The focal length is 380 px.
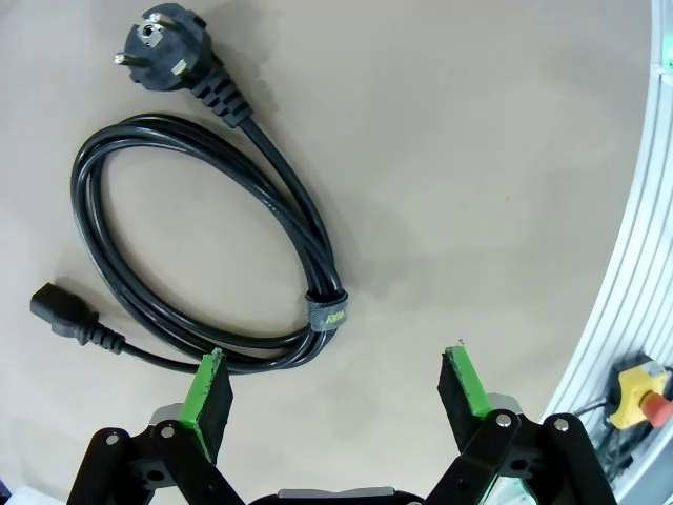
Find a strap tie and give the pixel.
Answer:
(327, 312)

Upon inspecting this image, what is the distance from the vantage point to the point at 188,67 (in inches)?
4.85

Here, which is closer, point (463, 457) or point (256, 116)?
point (463, 457)

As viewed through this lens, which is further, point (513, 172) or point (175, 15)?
point (513, 172)

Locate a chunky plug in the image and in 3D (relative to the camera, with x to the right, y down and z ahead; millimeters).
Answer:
[163,48], at (-65, -79, 118)

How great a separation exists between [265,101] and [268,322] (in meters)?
0.112

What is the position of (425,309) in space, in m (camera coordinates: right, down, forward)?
(0.048, 0.027, 0.198)

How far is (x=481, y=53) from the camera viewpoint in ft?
0.483

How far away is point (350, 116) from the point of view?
0.523ft

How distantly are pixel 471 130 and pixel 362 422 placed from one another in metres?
0.183

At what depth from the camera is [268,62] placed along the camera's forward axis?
14.9 cm

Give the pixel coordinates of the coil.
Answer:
[200, 241]

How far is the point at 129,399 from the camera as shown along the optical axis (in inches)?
8.81

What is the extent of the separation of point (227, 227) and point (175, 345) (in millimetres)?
74

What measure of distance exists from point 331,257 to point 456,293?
0.071 metres

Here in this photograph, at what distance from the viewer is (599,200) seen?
0.571 ft

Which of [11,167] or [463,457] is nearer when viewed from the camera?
[463,457]

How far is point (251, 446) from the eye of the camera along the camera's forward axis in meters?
0.240

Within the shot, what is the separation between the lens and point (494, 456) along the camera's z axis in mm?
81

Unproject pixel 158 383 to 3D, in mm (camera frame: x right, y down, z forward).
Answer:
(-113, 79, 217)
